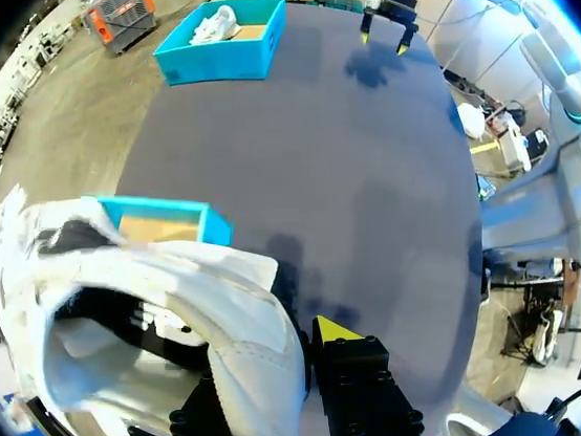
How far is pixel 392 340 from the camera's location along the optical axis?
38.2cm

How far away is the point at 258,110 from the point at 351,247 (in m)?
0.38

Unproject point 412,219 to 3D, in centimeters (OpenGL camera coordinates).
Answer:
(27.3, 0.0, -44.4)

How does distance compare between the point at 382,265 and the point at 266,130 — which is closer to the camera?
the point at 382,265

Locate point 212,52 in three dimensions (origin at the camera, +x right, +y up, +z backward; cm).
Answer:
(-19.5, 41.3, -41.3)

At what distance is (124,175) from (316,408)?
2.338ft

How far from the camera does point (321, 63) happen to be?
0.55 m

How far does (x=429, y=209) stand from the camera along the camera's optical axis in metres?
0.45

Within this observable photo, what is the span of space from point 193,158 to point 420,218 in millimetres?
531

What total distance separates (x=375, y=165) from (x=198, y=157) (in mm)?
400

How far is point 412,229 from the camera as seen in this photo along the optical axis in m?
0.44

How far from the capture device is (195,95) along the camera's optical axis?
50.2cm

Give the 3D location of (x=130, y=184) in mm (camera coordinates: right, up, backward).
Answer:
(-393, 88, -438)

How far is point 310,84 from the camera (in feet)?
1.71

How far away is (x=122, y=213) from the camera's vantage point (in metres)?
0.38

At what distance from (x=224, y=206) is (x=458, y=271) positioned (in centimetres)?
56.6

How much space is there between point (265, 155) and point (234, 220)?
0.15 metres

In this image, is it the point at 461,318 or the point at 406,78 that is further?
the point at 406,78

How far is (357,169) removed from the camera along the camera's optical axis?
465 mm

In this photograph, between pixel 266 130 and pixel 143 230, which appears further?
pixel 266 130

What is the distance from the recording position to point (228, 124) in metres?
0.48
